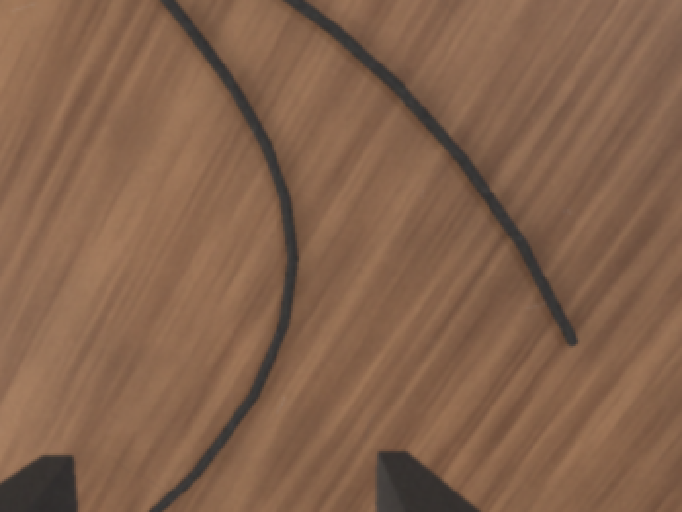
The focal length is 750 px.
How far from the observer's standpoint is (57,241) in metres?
0.249

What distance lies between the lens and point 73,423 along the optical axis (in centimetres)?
26.6

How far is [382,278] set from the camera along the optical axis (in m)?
0.261

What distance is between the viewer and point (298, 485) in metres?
0.278

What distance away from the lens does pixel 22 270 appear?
0.251 meters

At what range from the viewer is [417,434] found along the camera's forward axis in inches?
10.87
